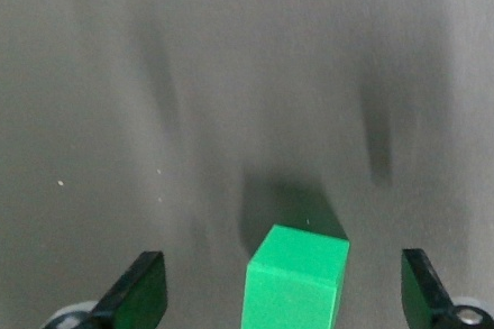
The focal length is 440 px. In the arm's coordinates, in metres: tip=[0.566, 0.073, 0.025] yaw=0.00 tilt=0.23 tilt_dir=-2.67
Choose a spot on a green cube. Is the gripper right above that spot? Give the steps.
Green cube: at (294, 294)
Spot straight below the gripper: (284, 281)
Error right in the image ≈ 0.005 m
Error up in the image ≈ -0.001 m
Image right, in the arm's axes = (cos(yaw), sin(yaw)) = (cos(0.00), sin(0.00)) = (1.000, 0.000)
Image up, in the arm's axes = (-sin(yaw), cos(yaw)) = (0.000, 1.000)
Move = error right × image right + error up × image up = 0.005 × (1.000, 0.000) + (-0.001) × (0.000, 1.000) = (0.005, -0.001) m
Goal = tip + move = (0.566, 0.073) + (0.005, -0.001) = (0.571, 0.072) m
Distance to move = √(0.005² + (-0.001)²) = 0.005 m
Lined up (within 0.02 m)? 0.005 < 0.02, so yes
